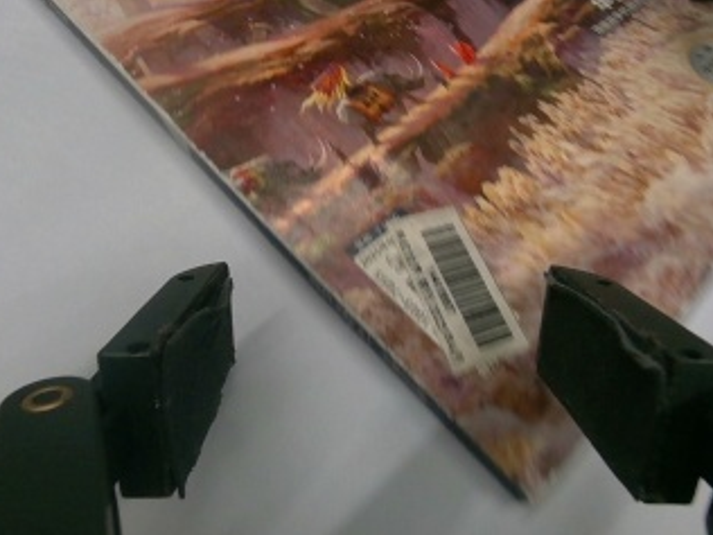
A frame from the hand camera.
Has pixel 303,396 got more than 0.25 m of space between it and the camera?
nope
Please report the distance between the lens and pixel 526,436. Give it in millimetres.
I'd estimate 101 mm.
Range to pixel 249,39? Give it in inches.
5.9 in or so.
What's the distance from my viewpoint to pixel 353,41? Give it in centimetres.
About 15.5 cm from the camera.
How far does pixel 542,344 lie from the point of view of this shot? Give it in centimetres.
Roughly 10.9 cm from the viewpoint.
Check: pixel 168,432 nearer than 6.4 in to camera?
yep
